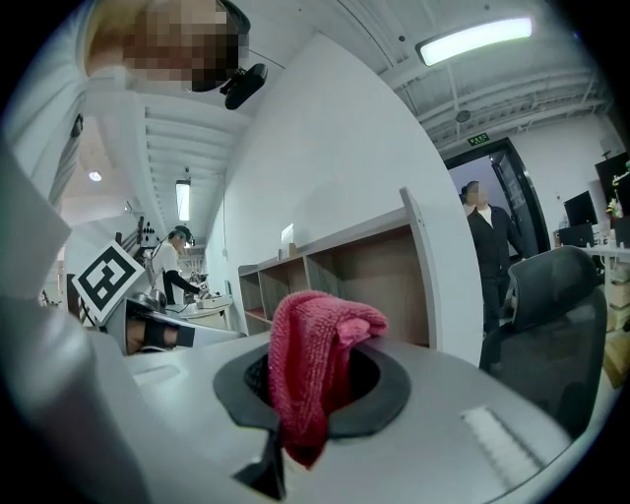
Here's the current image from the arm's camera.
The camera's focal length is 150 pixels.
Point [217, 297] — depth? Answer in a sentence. From the lens, point [217, 297] is about 116.4 centimetres away.
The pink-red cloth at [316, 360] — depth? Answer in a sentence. From the lens, the pink-red cloth at [316, 360] is about 5.4 centimetres away.
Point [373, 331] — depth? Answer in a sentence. From the lens, point [373, 331] is about 6.6 centimetres away.
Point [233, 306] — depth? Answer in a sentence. From the lens, point [233, 306] is about 151.1 centimetres away.
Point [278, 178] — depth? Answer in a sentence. From the lens, point [278, 178] is about 72.3 centimetres away.
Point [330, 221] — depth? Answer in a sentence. From the lens, point [330, 221] is about 48.3 centimetres away.
